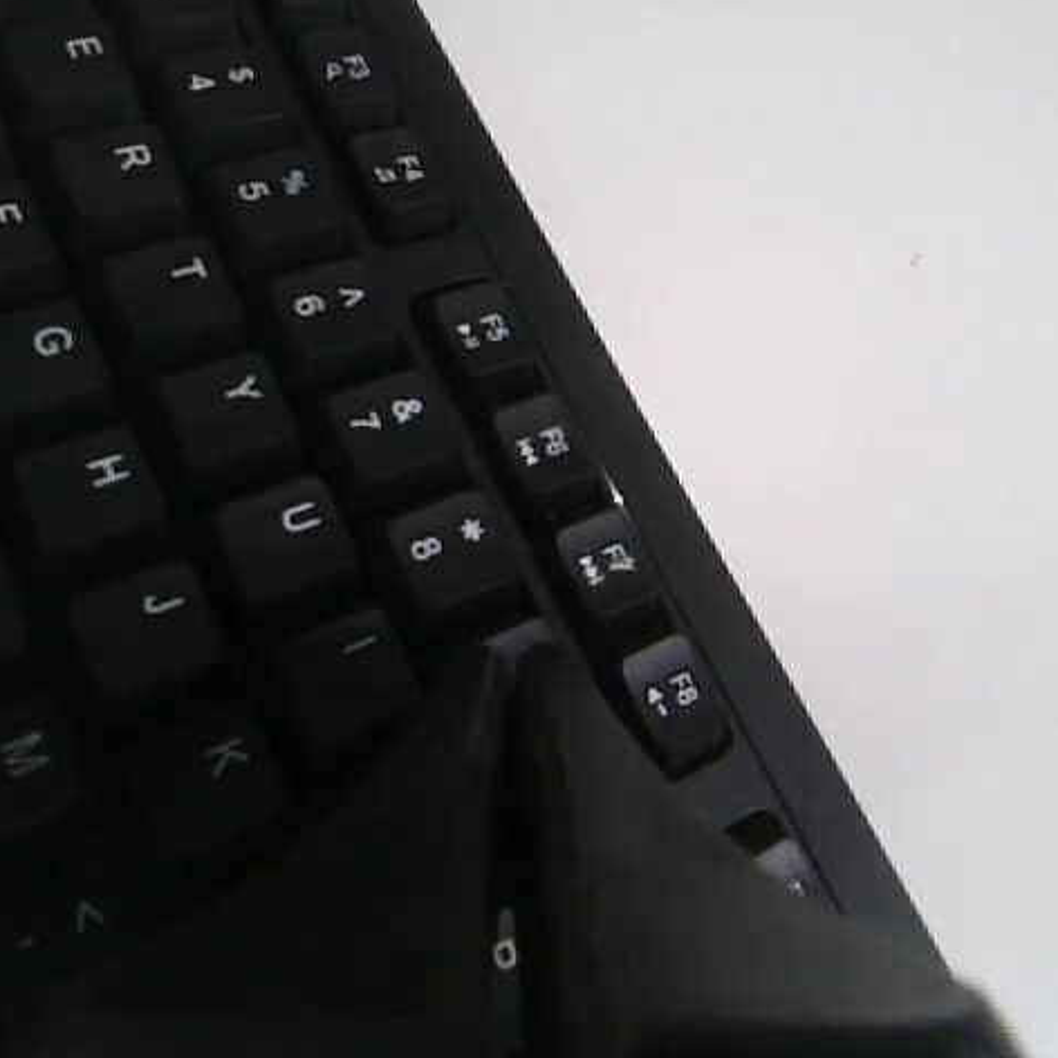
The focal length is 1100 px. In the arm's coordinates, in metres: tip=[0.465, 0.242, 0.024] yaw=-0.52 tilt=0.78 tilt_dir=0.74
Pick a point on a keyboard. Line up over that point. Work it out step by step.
Keyboard: at (207, 406)
Going straight down, the gripper lands at: (471, 796)
Gap right in the image: about -0.036 m
Gap up in the image: about 0.047 m
Image right, in the arm's axes = (cos(yaw), sin(yaw)) = (cos(-0.52), sin(-0.52)) = (0.868, -0.497)
Image up, in the arm's axes = (-sin(yaw), cos(yaw)) = (0.497, 0.868)
Move = gap right * image right + gap up * image up = -0.036 * (0.868, -0.497) + 0.047 * (0.497, 0.868) = (-0.008, 0.059) m
New position = tip + move = (0.465, 0.242) + (-0.008, 0.059) = (0.457, 0.301) m
Length of the move = sqrt((-0.008)^2 + 0.059^2) = 0.060 m
Already lined up (within 0.02 m)? 0.060 >= 0.02, so no
